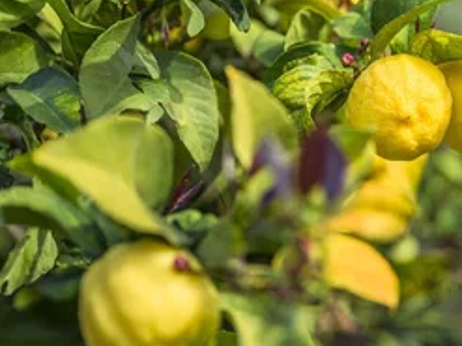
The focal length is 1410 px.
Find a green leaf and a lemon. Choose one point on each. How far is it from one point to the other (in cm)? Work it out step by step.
Green leaf: at (111, 169), depth: about 62.9 cm
Lemon: at (148, 313), depth: about 61.3 cm
Difference in the image plane: about 6.5 cm
Depth difference = 62.9 - 61.3 = 1.6 cm
Distance = sqrt(difference in the image plane^2 + depth difference^2) = sqrt(6.5^2 + 1.6^2) = 6.7 cm
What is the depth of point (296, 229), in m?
0.613
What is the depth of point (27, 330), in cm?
65.9
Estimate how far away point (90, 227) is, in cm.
65.5
